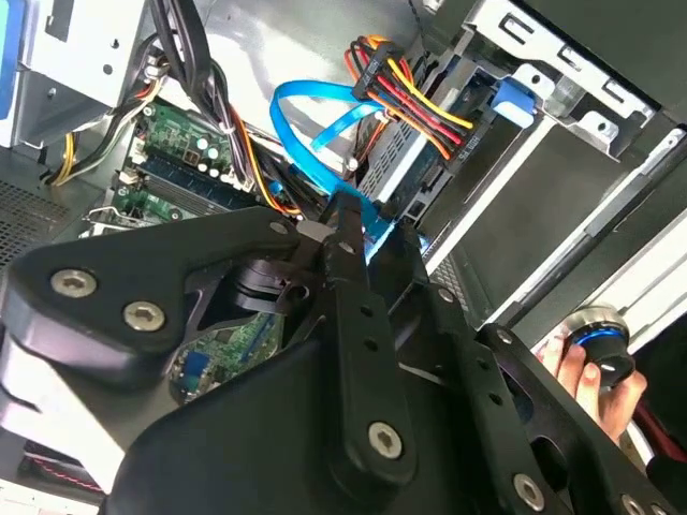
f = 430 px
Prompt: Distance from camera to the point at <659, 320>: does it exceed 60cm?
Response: No

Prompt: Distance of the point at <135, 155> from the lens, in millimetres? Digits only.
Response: 303

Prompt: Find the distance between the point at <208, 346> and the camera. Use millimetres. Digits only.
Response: 431

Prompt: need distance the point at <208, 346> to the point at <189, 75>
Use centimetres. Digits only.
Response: 29.1

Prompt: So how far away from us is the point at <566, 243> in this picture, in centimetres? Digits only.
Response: 18.9

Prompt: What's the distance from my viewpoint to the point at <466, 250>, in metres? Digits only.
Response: 0.308

